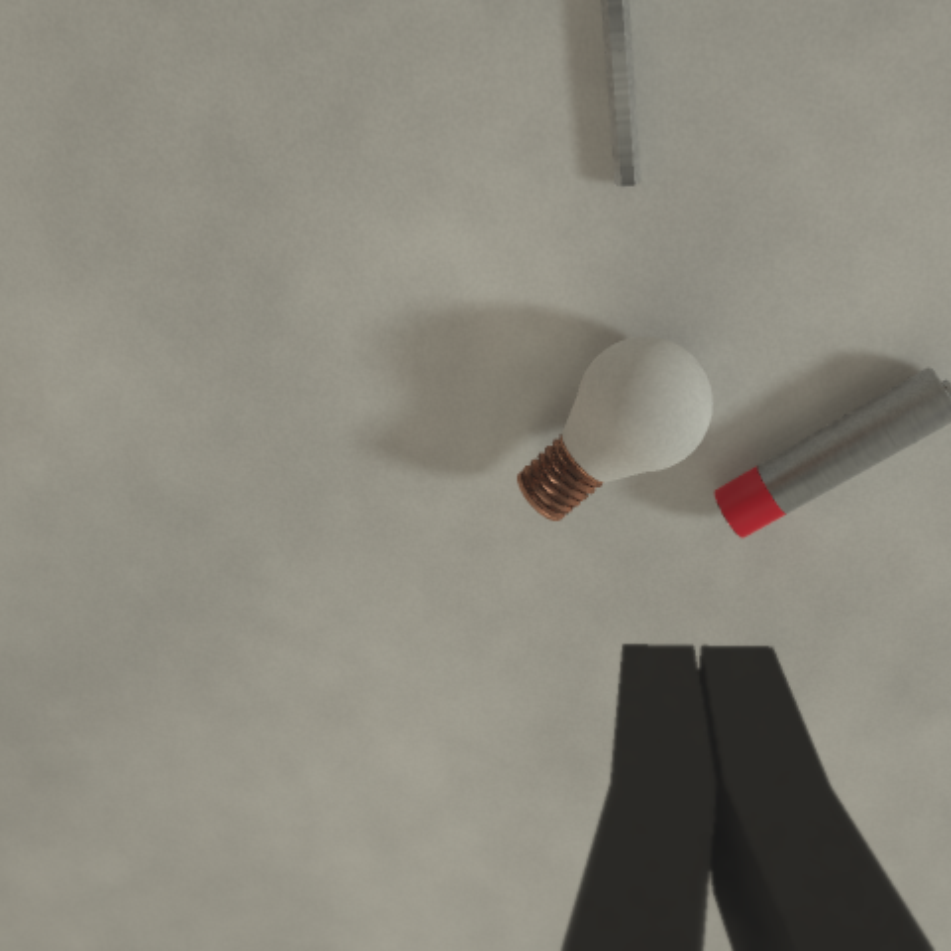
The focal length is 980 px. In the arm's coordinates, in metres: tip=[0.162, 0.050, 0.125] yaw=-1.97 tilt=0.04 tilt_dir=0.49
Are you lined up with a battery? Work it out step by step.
Battery: pixel (839, 452)
Where the gripper would land: (667, 456)
Error right in the picture ≈ 0.029 m
Error up in the picture ≈ 0.007 m
Picture right, in the arm's axes = (cos(yaw), sin(yaw)) = (cos(-1.97), sin(-1.97)) = (-0.389, -0.921)
Picture up, in the arm's axes = (-sin(yaw), cos(yaw)) = (0.921, -0.389)
Move = error right × picture right + error up × picture up = 0.029 × (-0.389, -0.921) + 0.007 × (0.921, -0.389) = (-0.005, -0.029) m
Goal = tip + move = (0.162, 0.050) + (-0.005, -0.029) = (0.157, 0.021) m
Length of the move = √((-0.005)² + (-0.029)²) = 0.029 m
Lined up (within 0.02 m)? 0.029 ≥ 0.02, so no
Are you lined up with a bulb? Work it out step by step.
Bulb: pixel (623, 422)
Where the gripper would land: (667, 456)
Error right in the picture ≈ -0.009 m
Error up in the picture ≈ 0.017 m
Picture right, in the arm's axes = (cos(yaw), sin(yaw)) = (cos(-1.97), sin(-1.97)) = (-0.389, -0.921)
Picture up, in the arm's axes = (-sin(yaw), cos(yaw)) = (0.921, -0.389)
Move = error right × picture right + error up × picture up = -0.009 × (-0.389, -0.921) + 0.017 × (0.921, -0.389) = (0.019, 0.002) m
Goal = tip + move = (0.162, 0.050) + (0.019, 0.002) = (0.181, 0.052) m
Length of the move = √(0.019² + 0.002²) = 0.019 m
Lined up (within 0.02 m)? 0.019 < 0.02, so yes
